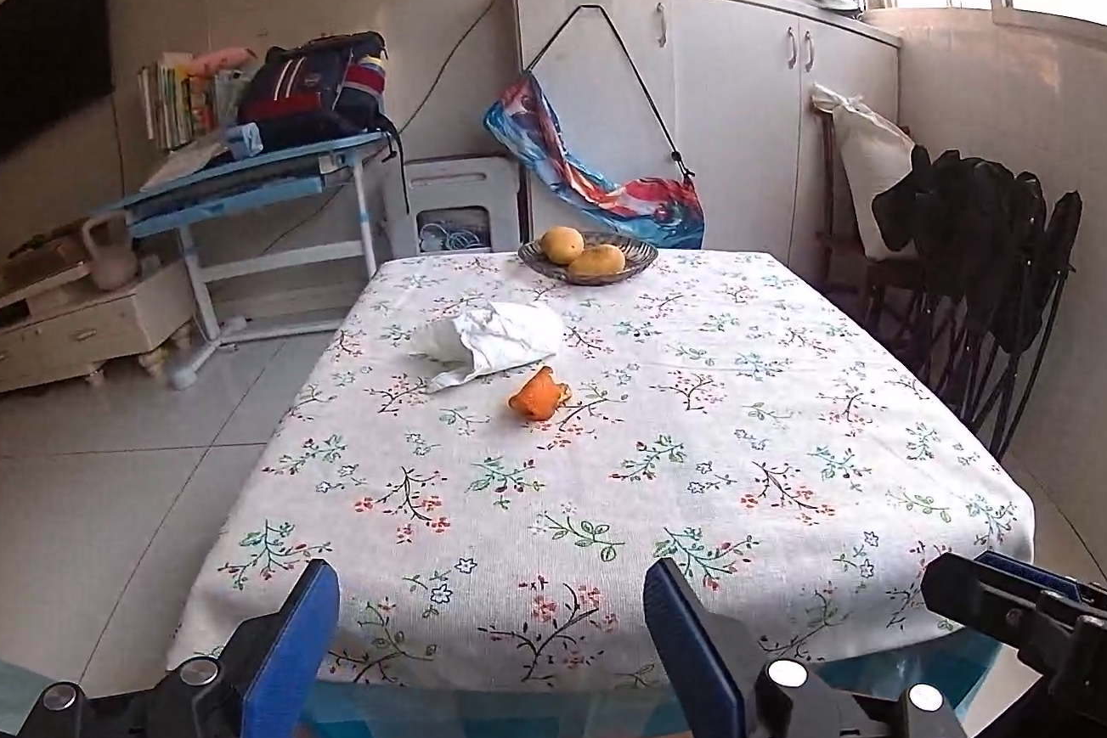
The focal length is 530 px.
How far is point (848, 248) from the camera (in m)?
1.122
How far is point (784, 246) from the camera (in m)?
1.319
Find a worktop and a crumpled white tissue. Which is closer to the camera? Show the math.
Worktop: pixel (662, 425), depth: about 30.8 cm
Crumpled white tissue: pixel (492, 335), depth: about 36.5 cm
Comparison: 30.8 < 36.5
Closer to the camera: worktop
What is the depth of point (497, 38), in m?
1.196
